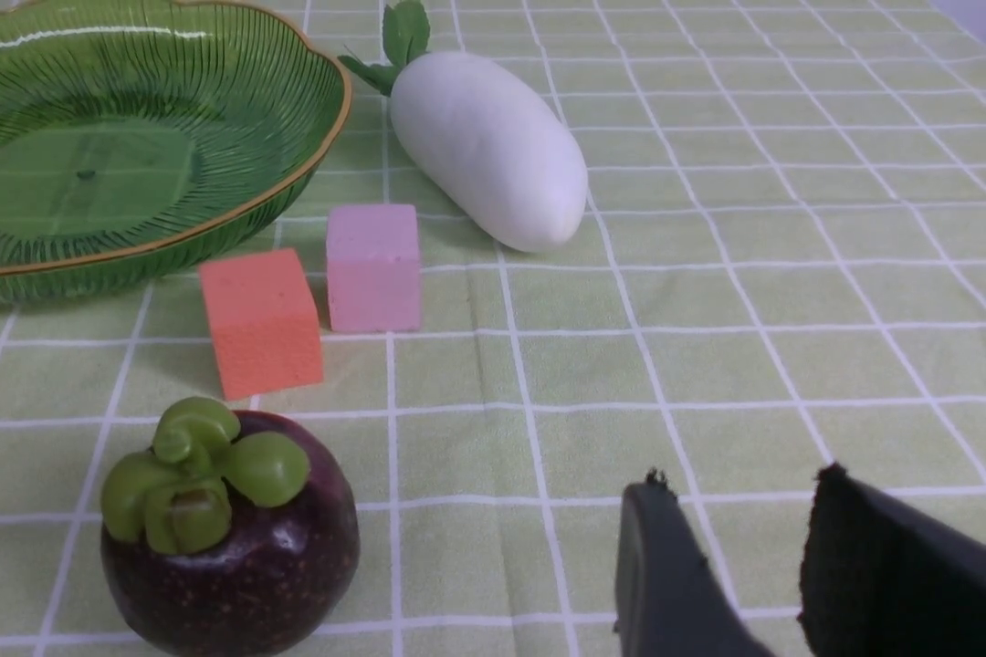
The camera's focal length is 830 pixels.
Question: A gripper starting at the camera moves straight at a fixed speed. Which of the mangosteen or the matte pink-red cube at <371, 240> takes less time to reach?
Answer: the mangosteen

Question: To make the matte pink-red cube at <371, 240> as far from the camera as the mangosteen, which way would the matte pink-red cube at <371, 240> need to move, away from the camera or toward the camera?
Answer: toward the camera

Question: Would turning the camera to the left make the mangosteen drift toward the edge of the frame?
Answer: no

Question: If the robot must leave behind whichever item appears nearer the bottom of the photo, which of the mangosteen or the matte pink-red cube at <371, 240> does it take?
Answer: the matte pink-red cube

